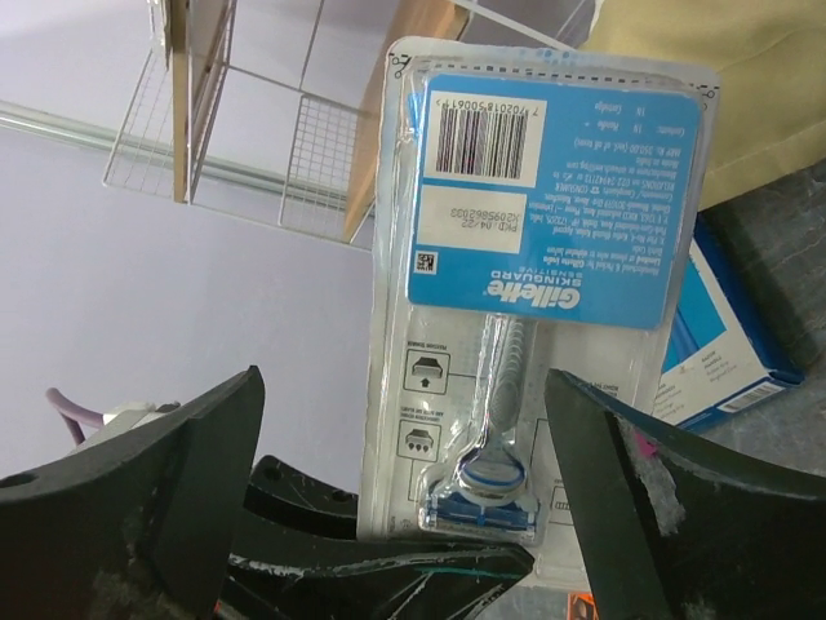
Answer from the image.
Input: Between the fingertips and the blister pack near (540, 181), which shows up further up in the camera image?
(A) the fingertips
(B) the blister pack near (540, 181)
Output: B
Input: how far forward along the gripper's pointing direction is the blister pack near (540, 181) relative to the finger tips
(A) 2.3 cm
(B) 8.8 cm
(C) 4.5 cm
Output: C
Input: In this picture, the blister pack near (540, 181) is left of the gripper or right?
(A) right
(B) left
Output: A
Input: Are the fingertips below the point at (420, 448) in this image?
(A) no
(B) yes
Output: A
